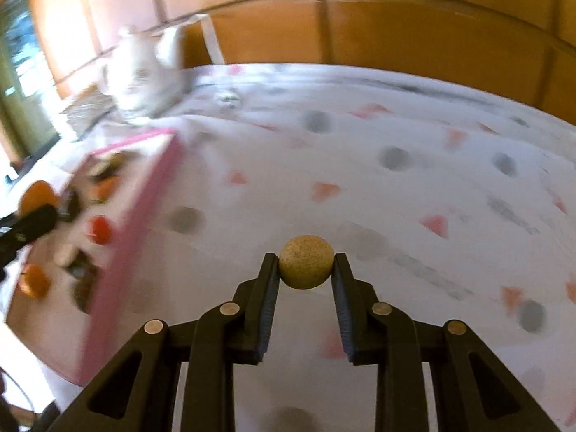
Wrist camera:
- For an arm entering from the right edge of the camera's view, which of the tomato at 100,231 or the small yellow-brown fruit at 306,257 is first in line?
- The small yellow-brown fruit
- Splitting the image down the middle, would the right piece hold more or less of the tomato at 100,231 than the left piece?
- Less
